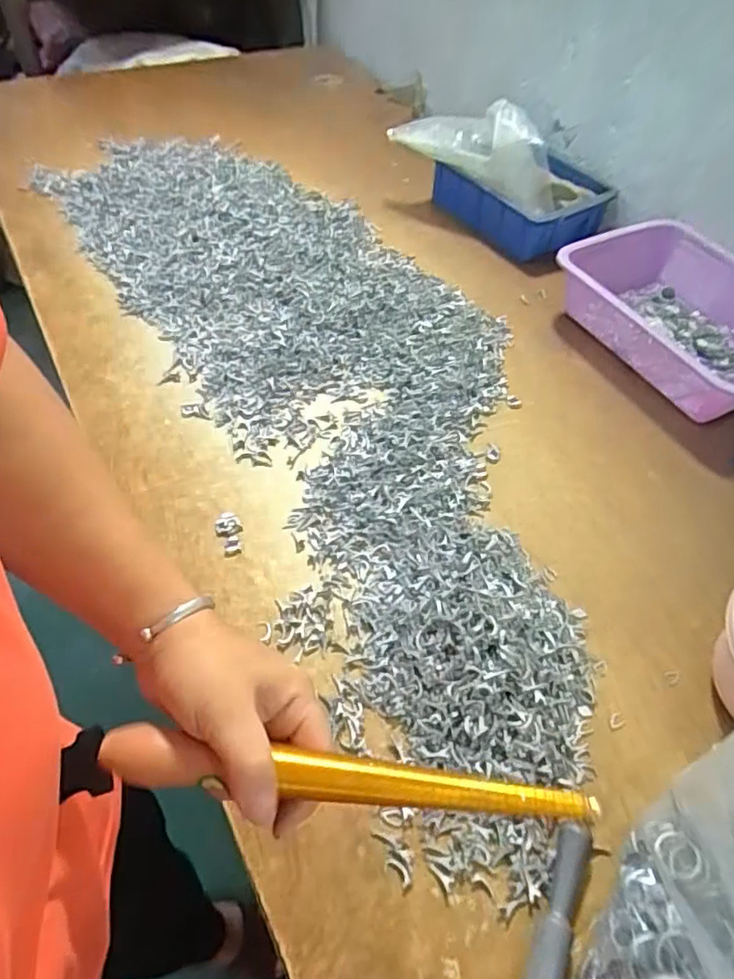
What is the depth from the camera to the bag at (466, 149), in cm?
86.9
